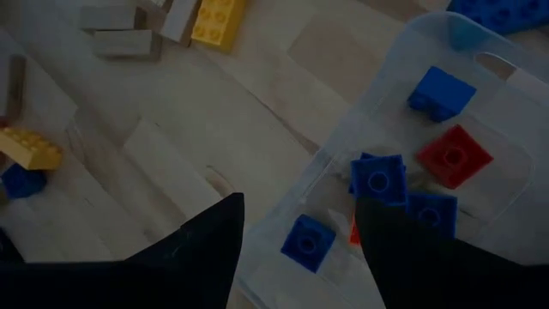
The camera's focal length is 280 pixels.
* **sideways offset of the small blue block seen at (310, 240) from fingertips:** 1.6 cm to the right
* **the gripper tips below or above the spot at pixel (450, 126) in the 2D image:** Below
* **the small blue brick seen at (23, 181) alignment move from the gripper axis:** 29.4 cm to the left / 7.9 cm down
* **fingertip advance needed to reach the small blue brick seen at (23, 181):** 18.2 cm
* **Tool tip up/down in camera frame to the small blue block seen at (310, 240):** Down
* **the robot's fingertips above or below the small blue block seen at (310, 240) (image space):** Above
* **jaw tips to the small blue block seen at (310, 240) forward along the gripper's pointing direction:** 8.5 cm
